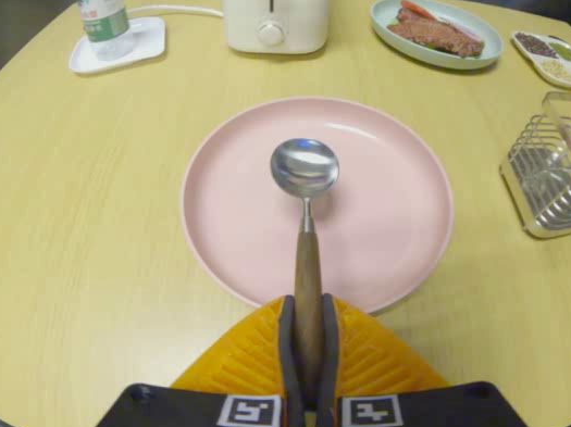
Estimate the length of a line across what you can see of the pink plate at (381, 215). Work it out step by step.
Real size ≈ 20.5 cm
Edge pixels: (181, 195), (453, 211)
Size in the image = √((453 − 181)² + (211 − 195)²) = 272 px
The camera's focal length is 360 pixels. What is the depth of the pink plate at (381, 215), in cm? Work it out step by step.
Distance = focal length × real size / size in the image = 360 × 20.5 / 272 = 27.1 cm
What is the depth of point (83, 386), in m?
0.156
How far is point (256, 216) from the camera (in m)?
0.262
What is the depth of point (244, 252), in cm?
24.1
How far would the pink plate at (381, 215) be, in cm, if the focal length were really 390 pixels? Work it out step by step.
Distance = focal length × real size / size in the image = 390 × 20.5 / 272 = 29.4 cm
